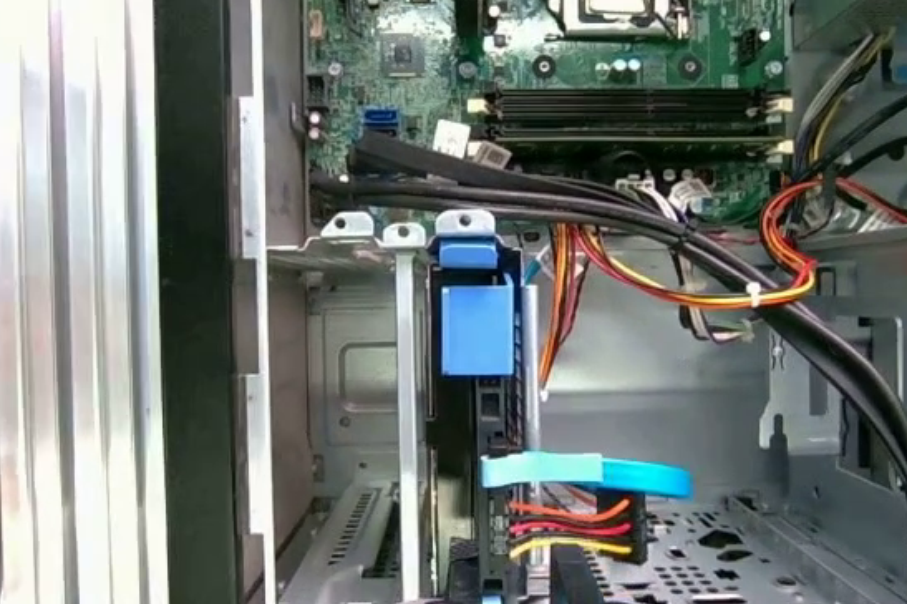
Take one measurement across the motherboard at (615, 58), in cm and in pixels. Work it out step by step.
Actual span: about 24.7 cm
Opposite edges: (305, 58), (786, 58)
Span in the image = 786 - 305 = 481 px
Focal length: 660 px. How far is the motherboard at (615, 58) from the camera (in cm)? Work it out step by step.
Distance from the camera = focal length * actual span / span in the image = 660 * 24.7 / 481 = 33.9 cm
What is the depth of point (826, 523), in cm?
31.0
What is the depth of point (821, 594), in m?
0.248
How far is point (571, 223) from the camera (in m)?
0.270
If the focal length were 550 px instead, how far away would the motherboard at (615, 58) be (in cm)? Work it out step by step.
Distance from the camera = focal length * actual span / span in the image = 550 * 24.7 / 481 = 28.2 cm
